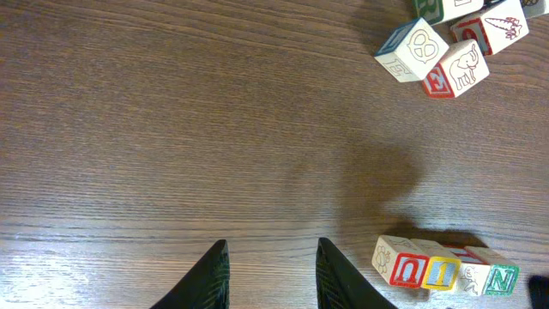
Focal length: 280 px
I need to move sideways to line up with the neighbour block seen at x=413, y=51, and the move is 9 cm right.
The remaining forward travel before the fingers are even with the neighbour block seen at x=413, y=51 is 13 cm.
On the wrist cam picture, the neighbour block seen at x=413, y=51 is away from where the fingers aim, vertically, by 5 cm up.
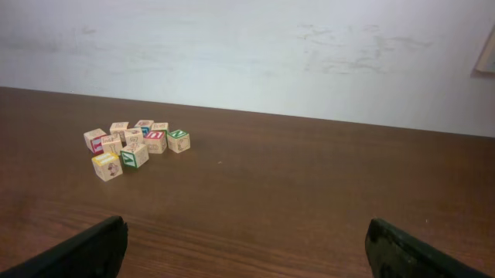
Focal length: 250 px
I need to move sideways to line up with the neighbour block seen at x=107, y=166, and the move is 21 cm left.
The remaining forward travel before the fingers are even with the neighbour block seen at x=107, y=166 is 25 cm.
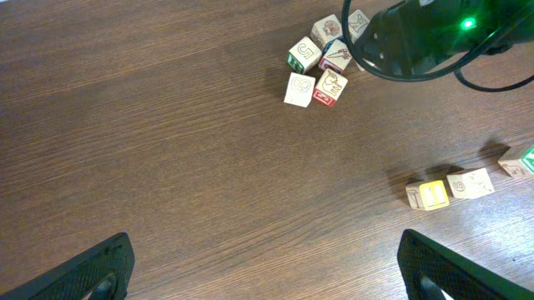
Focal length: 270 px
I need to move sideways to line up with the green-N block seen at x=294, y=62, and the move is 3 cm right.
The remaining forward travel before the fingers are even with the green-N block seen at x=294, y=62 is 29 cm.
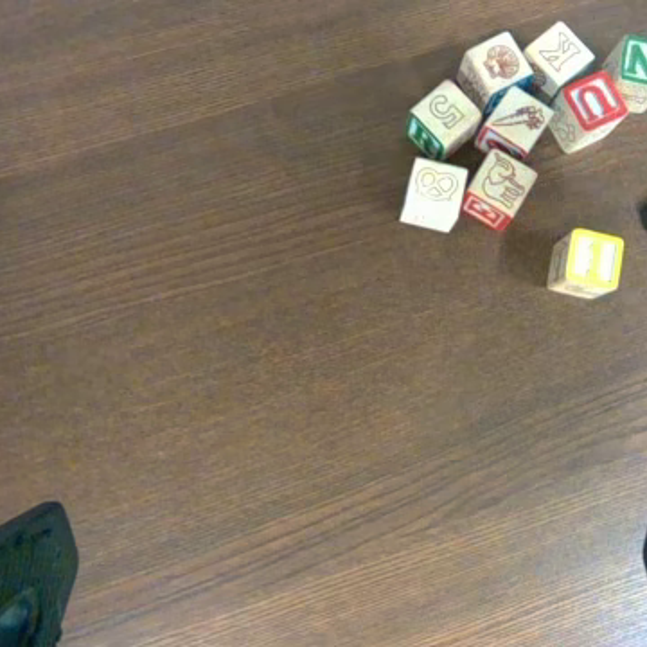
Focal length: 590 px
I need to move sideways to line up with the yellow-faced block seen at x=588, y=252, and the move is 12 cm right.
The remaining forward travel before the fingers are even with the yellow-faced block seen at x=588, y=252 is 24 cm.
